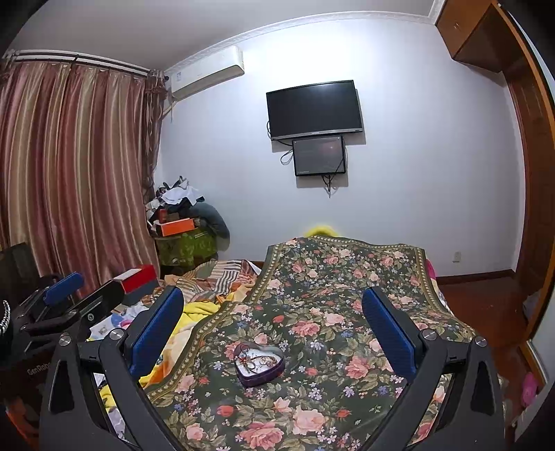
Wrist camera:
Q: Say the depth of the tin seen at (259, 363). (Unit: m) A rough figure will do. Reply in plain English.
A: That's 0.4 m.
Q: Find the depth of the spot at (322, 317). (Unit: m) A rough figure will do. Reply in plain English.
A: Approximately 0.5 m.
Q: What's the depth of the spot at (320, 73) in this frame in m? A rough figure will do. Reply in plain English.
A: Roughly 1.4 m from the viewpoint.
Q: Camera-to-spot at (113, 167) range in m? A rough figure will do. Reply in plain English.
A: Roughly 1.5 m.
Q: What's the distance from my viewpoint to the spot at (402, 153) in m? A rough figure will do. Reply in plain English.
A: Close to 1.3 m.
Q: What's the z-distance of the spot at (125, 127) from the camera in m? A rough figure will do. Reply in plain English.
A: Roughly 1.6 m from the viewpoint.
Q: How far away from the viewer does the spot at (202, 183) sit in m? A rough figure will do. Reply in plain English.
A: It's roughly 2.0 m from the lens.
